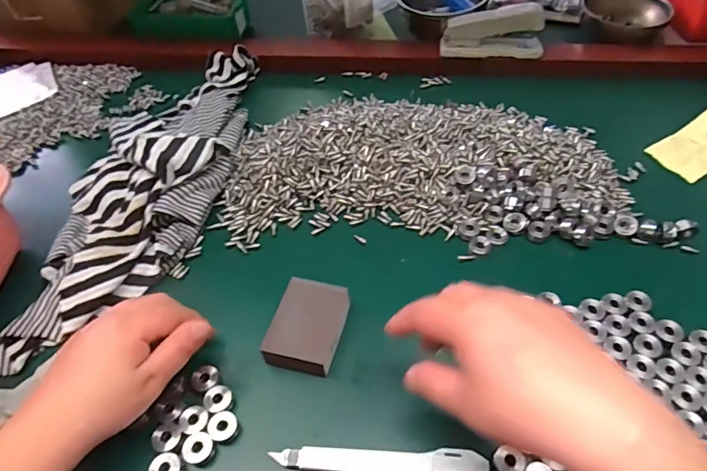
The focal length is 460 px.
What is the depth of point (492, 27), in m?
0.56
